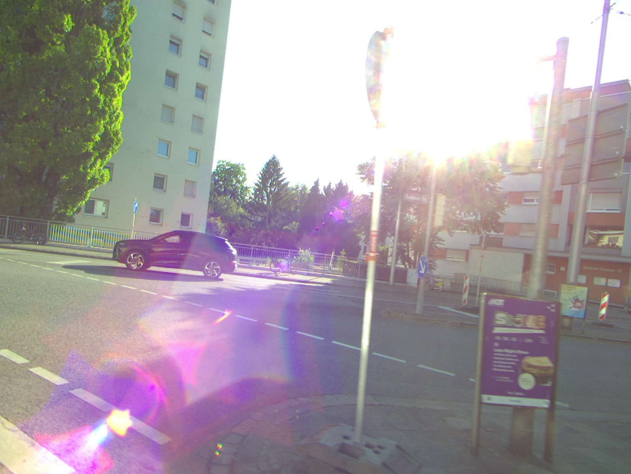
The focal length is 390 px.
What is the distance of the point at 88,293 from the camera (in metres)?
7.70

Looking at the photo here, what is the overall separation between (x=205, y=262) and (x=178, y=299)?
20.2 feet

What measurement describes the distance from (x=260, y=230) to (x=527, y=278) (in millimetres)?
44499

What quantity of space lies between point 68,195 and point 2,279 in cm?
1475

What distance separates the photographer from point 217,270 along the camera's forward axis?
1437 centimetres

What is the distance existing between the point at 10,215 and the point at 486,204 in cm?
2617

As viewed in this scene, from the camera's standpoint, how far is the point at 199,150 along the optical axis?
34.3 metres

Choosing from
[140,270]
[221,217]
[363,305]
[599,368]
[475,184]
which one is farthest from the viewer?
[221,217]

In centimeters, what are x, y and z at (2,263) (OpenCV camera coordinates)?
(-894, 72, 1070)

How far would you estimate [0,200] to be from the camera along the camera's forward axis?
19.4 m

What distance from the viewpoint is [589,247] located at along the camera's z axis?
31793mm

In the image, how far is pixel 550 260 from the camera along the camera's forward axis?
3338 mm

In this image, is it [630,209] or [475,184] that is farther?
[630,209]

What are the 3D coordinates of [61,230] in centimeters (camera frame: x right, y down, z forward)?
(-1462, -38, 2175)

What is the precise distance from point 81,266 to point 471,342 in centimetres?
1216

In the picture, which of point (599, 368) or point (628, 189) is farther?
point (628, 189)

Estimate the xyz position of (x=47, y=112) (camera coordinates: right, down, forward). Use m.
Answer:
(-12.79, -5.69, 18.17)

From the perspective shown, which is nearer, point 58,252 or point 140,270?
point 140,270

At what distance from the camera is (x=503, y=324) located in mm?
3291

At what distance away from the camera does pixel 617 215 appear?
30.8 meters

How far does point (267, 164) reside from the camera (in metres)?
68.0

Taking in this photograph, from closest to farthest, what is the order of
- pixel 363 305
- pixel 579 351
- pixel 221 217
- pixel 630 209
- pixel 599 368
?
pixel 599 368, pixel 579 351, pixel 363 305, pixel 630 209, pixel 221 217

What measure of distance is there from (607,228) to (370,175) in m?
21.1
